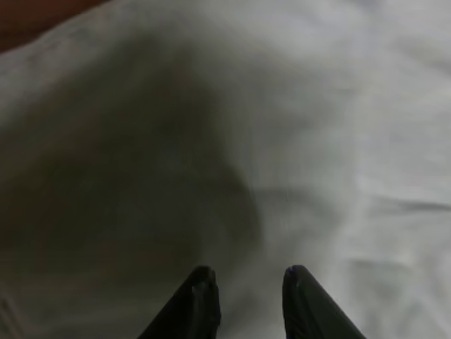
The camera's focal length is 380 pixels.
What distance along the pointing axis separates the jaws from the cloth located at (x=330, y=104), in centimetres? Approx. 6.4 centimetres.
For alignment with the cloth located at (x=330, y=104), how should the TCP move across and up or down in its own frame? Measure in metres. Right 0.030 metres; up 0.025 metres.
